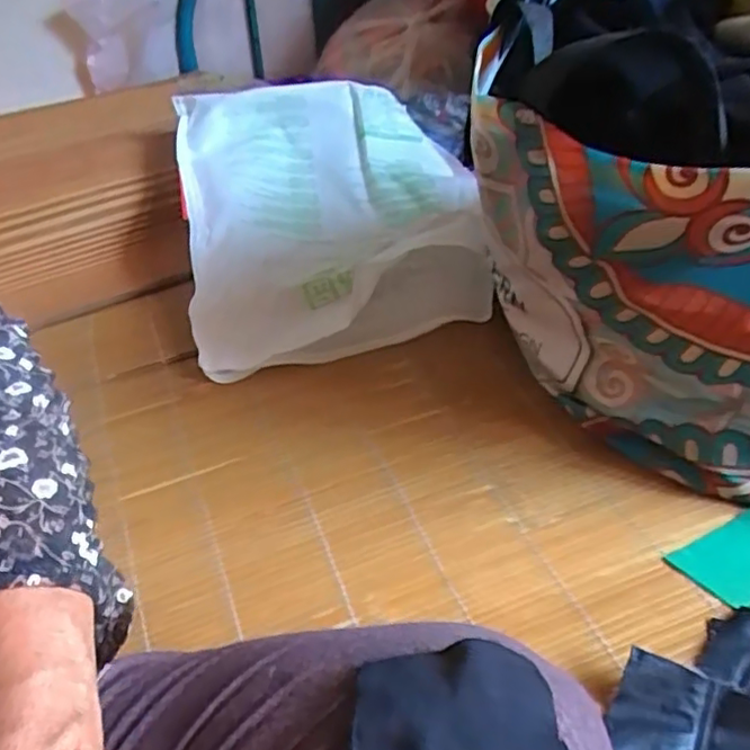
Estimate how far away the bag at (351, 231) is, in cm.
68.8
